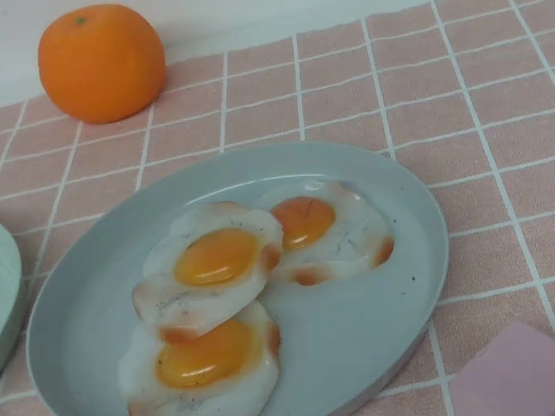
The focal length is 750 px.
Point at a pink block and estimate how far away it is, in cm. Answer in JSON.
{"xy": [523, 397], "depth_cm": 22.2}
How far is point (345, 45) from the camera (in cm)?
48.5
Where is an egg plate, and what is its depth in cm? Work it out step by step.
Position in the image: (352, 321)
Endpoints: (41, 397), (442, 212)
Apparent span = √((442 − 41)² + (397 − 212)²) = 442 px
Actual span ≈ 18.0 cm
Depth = focal length × actual span ÷ apparent span = 750 × 18.0 ÷ 442 = 30.5 cm
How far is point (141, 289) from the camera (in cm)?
33.1
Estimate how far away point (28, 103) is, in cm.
51.9
